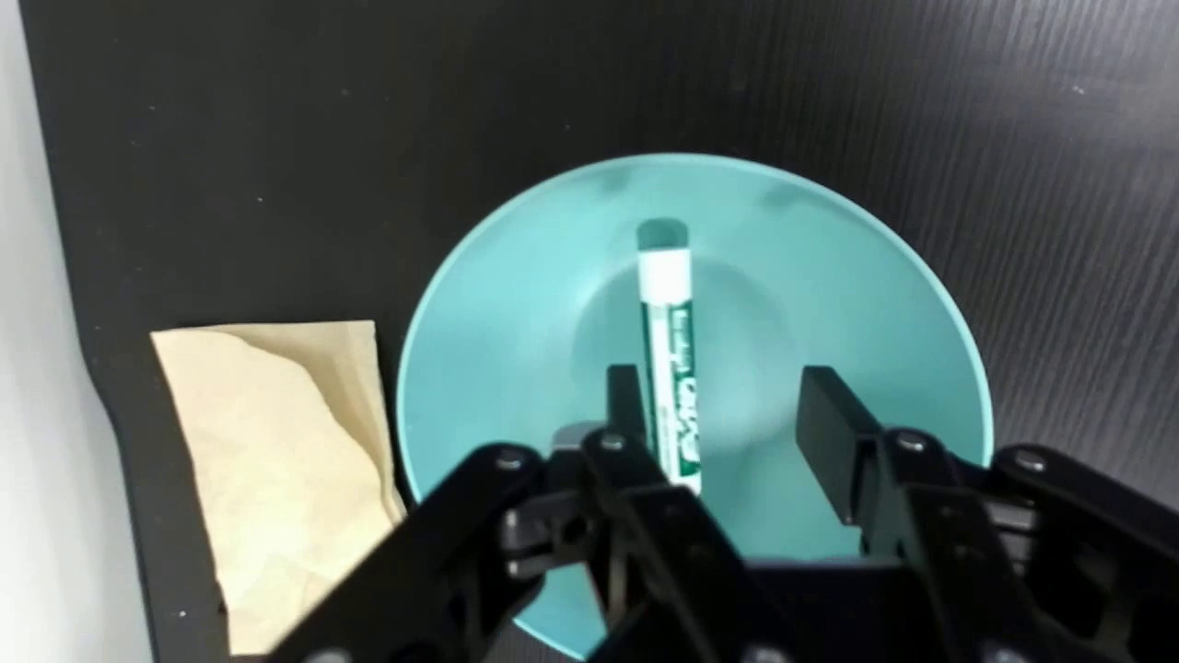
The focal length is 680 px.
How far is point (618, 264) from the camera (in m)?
0.263
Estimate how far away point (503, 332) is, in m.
0.263
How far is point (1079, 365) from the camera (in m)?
0.236
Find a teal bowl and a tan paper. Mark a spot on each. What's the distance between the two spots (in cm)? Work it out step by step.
Teal bowl: at (816, 291), depth ≈ 24.1 cm
Tan paper: at (272, 383), depth ≈ 31.3 cm
Offset across the image ≈ 23.1 cm
Depth offset = 31.3 - 24.1 = 7.2 cm
Distance = √(offset across the image² + depth offset²) = √(23.1² + 7.2²) = 24.2 cm
